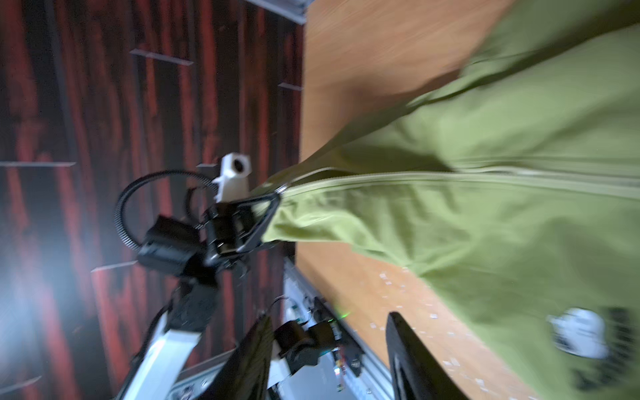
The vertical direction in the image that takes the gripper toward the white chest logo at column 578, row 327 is down.
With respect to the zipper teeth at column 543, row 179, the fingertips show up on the left side of the frame.
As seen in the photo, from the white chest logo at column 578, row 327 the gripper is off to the left.
